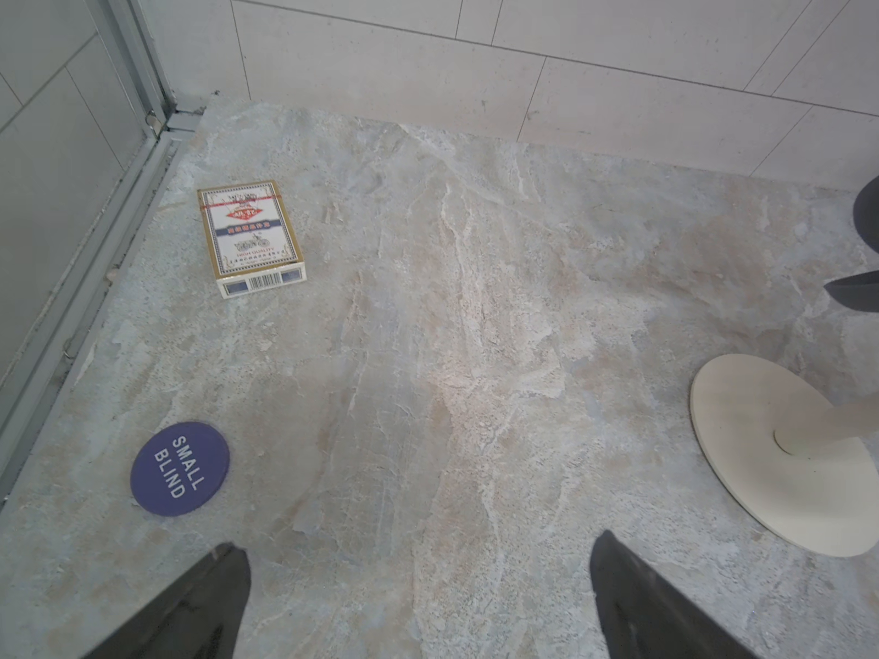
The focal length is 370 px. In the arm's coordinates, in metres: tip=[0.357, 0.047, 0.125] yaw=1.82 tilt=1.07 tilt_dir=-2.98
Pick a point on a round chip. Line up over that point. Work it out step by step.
Round chip: at (179, 468)
Spot straight below the gripper: (389, 582)
Gap right in the picture ~ -0.116 m
Gap up in the picture ~ 0.048 m
Picture right, in the arm's axes = (cos(yaw), sin(yaw)) = (cos(1.82), sin(1.82)) = (-0.247, 0.969)
Picture up, in the arm's axes = (-sin(yaw), cos(yaw)) = (-0.969, -0.247)
Move = gap right * picture right + gap up * picture up = -0.116 * (-0.247, 0.969) + 0.048 * (-0.969, -0.247) = (-0.018, -0.124) m
New position = tip + move = (0.357, 0.047) + (-0.018, -0.124) = (0.339, -0.077) m
Length of the move = sqrt((-0.018)**2 + (-0.124)**2) = 0.125 m
Already lined up (within 0.02 m)? 0.125 >= 0.02, so no
